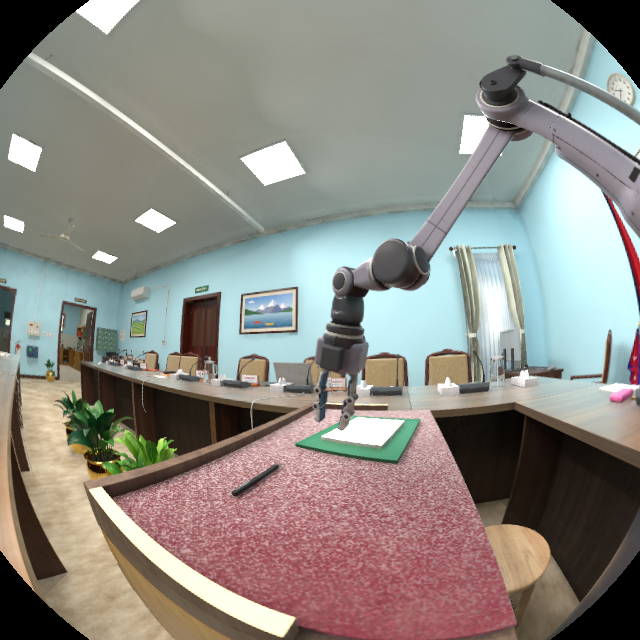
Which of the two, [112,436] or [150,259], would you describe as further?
[150,259]

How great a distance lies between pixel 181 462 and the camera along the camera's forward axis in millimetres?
298

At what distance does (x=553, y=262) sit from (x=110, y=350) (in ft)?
32.583

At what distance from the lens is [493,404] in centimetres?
82.9

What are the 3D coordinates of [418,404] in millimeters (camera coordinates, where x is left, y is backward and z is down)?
(-494, -1071, 424)

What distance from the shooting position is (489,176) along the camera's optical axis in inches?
84.90

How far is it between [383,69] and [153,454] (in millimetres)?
2856

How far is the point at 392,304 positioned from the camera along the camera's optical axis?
306.3 centimetres

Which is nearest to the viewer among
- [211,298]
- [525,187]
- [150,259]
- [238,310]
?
[525,187]

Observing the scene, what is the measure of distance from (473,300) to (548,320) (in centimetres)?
127.2

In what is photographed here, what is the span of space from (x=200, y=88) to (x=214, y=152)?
0.877 meters

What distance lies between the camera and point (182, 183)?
95.43 inches

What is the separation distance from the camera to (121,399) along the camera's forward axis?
7.168 feet

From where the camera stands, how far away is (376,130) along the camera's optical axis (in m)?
1.831

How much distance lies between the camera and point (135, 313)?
515.3 cm

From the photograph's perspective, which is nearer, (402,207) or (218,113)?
(218,113)

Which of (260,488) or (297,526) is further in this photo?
(260,488)

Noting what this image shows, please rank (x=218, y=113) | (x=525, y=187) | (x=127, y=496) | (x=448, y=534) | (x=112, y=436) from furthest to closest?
(x=525, y=187)
(x=218, y=113)
(x=112, y=436)
(x=127, y=496)
(x=448, y=534)

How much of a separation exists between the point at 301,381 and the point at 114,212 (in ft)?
13.214

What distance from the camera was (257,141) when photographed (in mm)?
1967

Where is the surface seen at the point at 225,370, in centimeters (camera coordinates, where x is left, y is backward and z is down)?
(162.5, -380.6, 86.8)

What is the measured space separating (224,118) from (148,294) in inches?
199.53

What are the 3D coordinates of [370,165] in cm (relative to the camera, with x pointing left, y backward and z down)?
(-60.1, -237.3, -183.9)
